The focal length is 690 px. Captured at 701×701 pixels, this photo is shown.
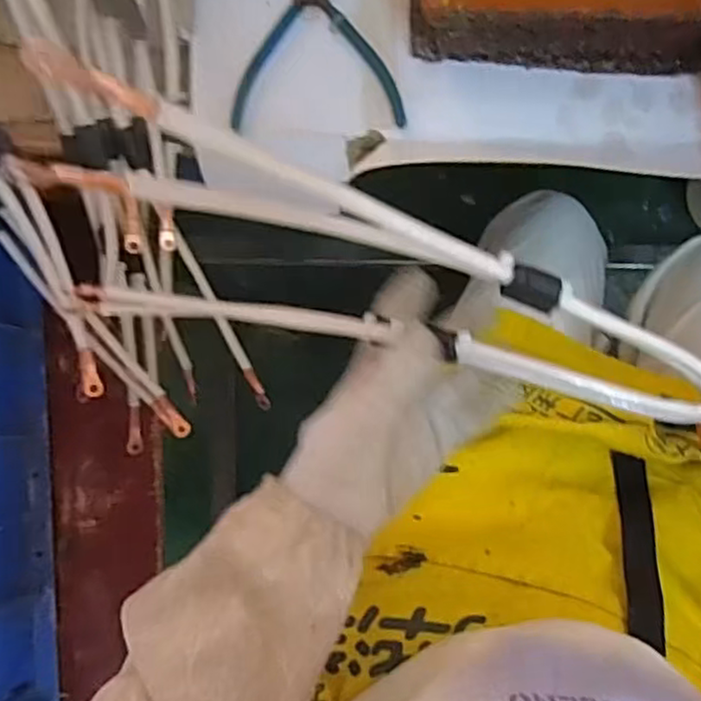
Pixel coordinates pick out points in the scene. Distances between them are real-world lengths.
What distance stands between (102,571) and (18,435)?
0.14 metres

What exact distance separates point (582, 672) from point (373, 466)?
15.0cm

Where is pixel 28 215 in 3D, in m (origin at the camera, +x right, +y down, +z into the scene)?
(-0.234, -0.100, 0.596)

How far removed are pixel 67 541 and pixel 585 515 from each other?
1.510 feet

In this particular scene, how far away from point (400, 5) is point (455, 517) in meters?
0.38

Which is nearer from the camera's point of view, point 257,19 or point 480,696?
point 480,696

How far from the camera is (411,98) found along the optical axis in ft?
1.72

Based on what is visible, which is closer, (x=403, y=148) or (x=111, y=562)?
(x=403, y=148)

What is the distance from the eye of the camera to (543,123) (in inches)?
20.08

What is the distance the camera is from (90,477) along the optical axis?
2.199 feet

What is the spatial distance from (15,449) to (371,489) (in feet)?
1.27

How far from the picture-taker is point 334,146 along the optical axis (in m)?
0.54

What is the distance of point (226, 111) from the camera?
552 millimetres

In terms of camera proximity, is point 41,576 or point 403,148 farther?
point 41,576

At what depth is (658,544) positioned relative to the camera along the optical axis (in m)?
0.44

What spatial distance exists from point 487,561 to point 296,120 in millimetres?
348

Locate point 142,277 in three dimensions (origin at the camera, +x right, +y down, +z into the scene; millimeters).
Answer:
(-162, -57, 622)

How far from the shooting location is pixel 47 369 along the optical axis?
68.2cm

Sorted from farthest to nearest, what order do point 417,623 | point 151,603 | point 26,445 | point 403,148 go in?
point 26,445
point 403,148
point 417,623
point 151,603

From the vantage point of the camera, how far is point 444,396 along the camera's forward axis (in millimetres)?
427

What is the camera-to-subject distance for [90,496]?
671 millimetres

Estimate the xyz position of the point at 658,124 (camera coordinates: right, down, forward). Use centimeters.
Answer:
(22.9, -16.7, 48.6)

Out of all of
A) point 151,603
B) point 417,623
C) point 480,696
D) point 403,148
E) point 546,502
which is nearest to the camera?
point 480,696
